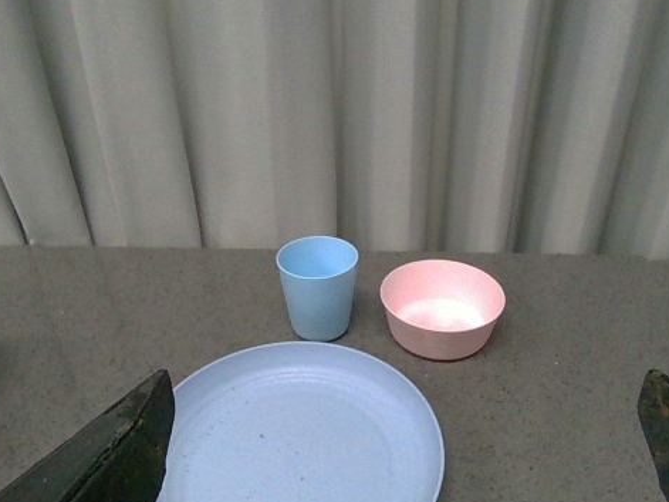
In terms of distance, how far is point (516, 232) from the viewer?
719 millimetres

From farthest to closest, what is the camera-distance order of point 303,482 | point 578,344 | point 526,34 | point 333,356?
point 526,34 > point 578,344 > point 333,356 > point 303,482

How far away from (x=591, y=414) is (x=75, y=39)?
630 mm

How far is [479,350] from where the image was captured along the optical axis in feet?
1.738

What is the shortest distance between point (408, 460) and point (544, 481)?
10.0 cm

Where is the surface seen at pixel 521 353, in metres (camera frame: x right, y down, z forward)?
(0.177, 0.097, 0.529)

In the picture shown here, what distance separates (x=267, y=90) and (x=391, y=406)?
35.3 centimetres

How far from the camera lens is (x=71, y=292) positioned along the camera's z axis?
0.638 meters

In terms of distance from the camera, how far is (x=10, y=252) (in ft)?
2.364

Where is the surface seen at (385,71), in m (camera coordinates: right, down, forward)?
(0.055, -0.192, 0.607)

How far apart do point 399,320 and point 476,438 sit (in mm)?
121

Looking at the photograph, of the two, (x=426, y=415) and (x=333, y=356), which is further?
(x=333, y=356)

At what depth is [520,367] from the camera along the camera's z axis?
1.677 ft

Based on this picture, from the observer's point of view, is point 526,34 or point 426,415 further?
point 526,34

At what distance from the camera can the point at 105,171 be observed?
687mm

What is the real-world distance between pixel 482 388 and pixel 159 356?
30.0 centimetres

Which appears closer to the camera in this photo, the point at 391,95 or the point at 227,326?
the point at 227,326

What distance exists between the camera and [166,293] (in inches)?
24.80

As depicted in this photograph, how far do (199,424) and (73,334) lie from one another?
0.679 feet

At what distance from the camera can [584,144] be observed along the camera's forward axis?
63.4 cm

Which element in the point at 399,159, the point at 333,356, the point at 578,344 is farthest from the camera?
the point at 399,159

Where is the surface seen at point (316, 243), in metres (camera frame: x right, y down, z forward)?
(-0.018, -0.007, 0.568)

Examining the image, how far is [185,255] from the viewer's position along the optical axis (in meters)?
0.703
